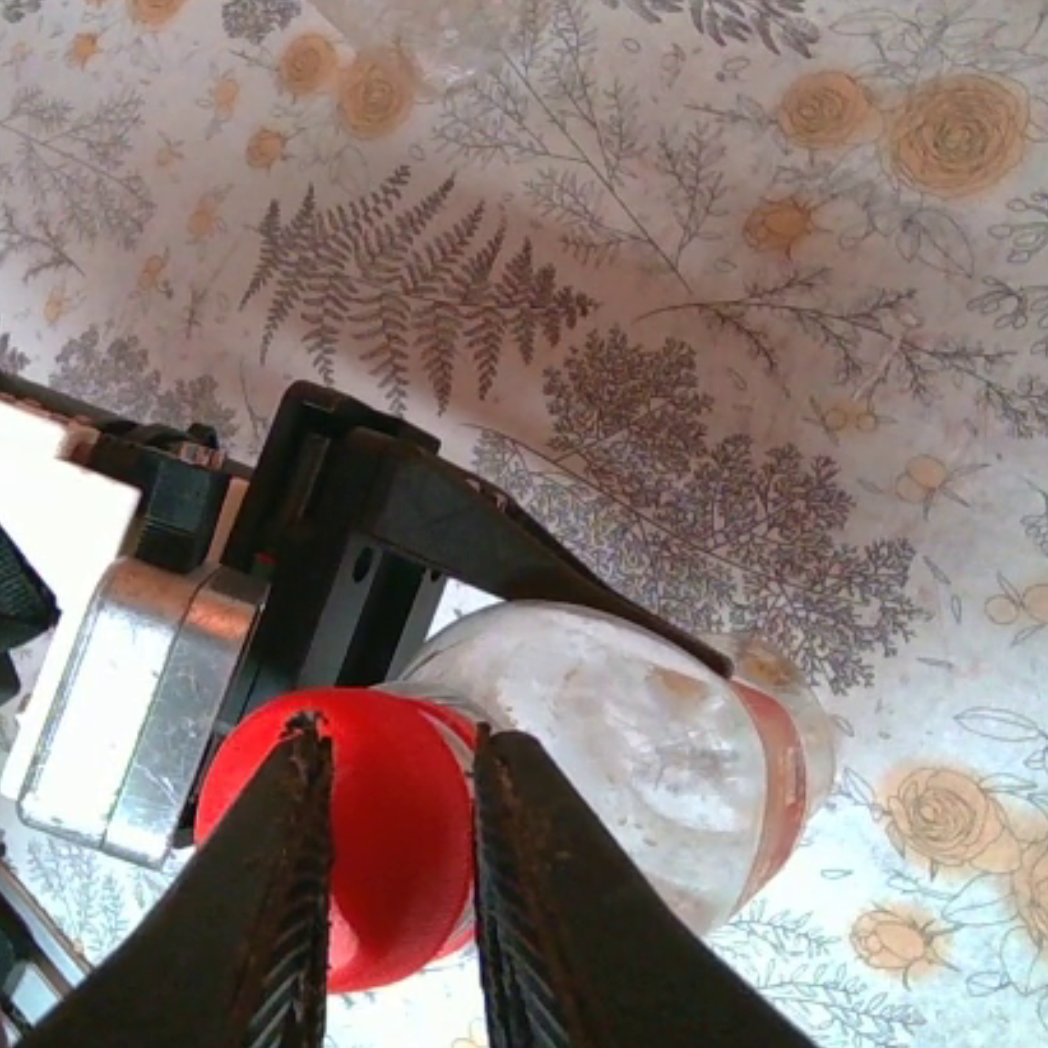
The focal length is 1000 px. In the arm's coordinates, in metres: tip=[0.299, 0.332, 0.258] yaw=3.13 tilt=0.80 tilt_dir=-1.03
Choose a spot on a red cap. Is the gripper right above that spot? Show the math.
Red cap: at (378, 858)
Where the gripper would land: (407, 782)
Gap right in the picture ≈ -0.002 m
Gap up in the picture ≈ -0.007 m
Picture right, in the arm's axes = (cos(yaw), sin(yaw)) = (cos(3.13), sin(3.13)) = (-1.000, 0.012)
Picture up, in the arm's axes = (-sin(yaw), cos(yaw)) = (-0.012, -1.000)
Move = gap right × picture right + gap up × picture up = -0.002 × (-1.000, 0.012) + (-0.007) × (-0.012, -1.000) = (0.002, 0.007) m
Goal = tip + move = (0.299, 0.332) + (0.002, 0.007) = (0.301, 0.339) m
Length of the move = √(0.002² + 0.007²) = 0.007 m
Lined up (within 0.02 m)? 0.007 < 0.02, so yes
